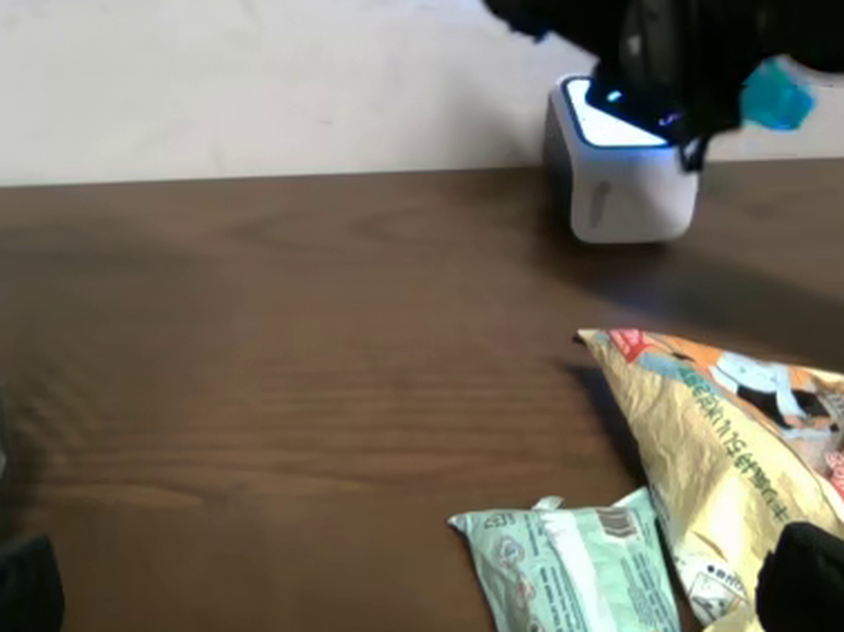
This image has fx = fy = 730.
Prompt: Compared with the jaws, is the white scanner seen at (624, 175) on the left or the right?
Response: Measured against the claw, the white scanner seen at (624, 175) lies right.

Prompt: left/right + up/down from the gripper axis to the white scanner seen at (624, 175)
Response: The alignment correction needed for the white scanner seen at (624, 175) in the gripper's own frame is 139 mm right and 56 mm down.

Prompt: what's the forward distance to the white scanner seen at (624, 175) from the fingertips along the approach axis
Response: The along-axis distance from the fingertips to the white scanner seen at (624, 175) works out to 389 mm.

